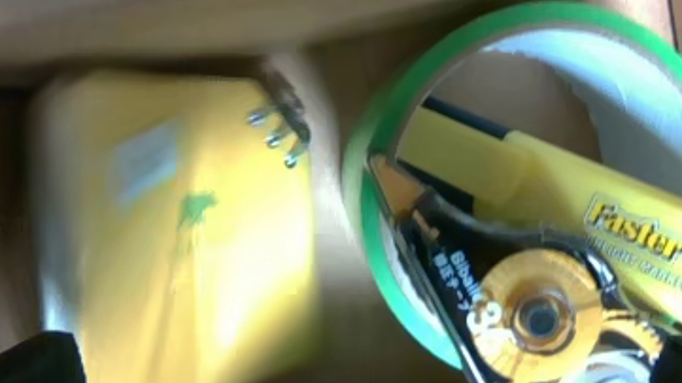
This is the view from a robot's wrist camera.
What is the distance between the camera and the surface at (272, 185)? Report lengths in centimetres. Its depth is about 16.2 centimetres.
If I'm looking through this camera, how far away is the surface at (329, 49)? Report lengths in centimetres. The surface at (329, 49) sits about 17.6 centimetres away.
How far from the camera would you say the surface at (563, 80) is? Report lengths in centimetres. The surface at (563, 80) sits about 18.3 centimetres away.
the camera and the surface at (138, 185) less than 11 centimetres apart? no
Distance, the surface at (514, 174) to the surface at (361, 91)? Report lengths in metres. 0.056 metres or so.
